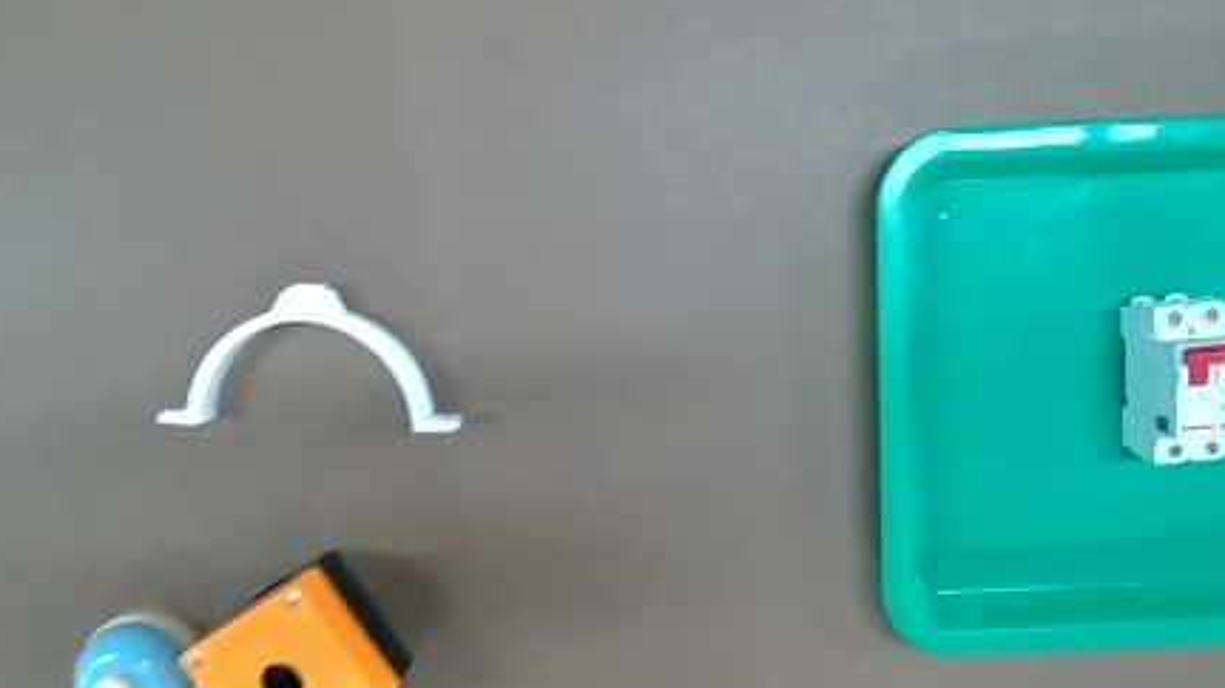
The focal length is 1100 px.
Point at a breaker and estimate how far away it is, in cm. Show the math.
Location: (1192, 373)
Edge pixels: (1188, 296), (1192, 461)
Size in pixels = sqrt((1192 - 1188)^2 + (461 - 296)^2) = 165 px
Actual size ≈ 7.9 cm
Depth = focal length * actual size / size in pixels = 1100 * 7.9 / 165 = 52.7 cm
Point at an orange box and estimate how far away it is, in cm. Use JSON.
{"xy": [308, 660], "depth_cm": 53.3}
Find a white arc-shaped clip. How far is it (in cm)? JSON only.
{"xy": [314, 305], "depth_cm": 55.0}
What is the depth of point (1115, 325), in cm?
56.3
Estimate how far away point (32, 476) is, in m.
0.582
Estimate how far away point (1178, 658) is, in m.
0.597
